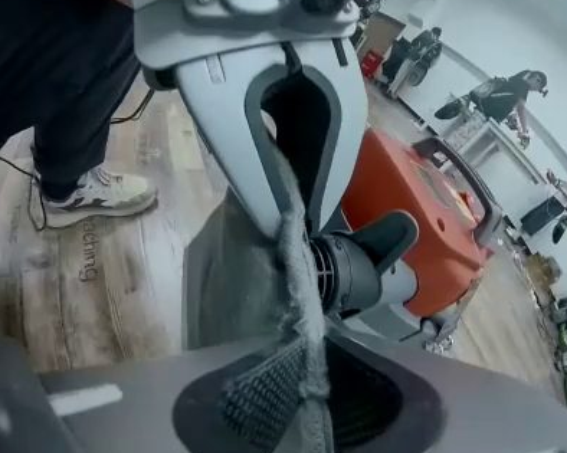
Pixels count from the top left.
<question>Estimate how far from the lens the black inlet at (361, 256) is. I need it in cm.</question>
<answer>~14.0 cm</answer>
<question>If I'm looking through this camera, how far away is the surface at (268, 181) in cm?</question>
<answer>~9.7 cm</answer>
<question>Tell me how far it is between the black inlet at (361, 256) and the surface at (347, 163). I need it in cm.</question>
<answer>~6.7 cm</answer>
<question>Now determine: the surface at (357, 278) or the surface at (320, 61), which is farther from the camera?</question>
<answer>The surface at (357, 278)</answer>
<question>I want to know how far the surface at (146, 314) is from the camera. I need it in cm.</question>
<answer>~39.4 cm</answer>
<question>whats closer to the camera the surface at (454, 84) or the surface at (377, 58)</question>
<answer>The surface at (454, 84)</answer>
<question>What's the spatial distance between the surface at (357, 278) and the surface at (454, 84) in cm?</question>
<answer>~490.3 cm</answer>
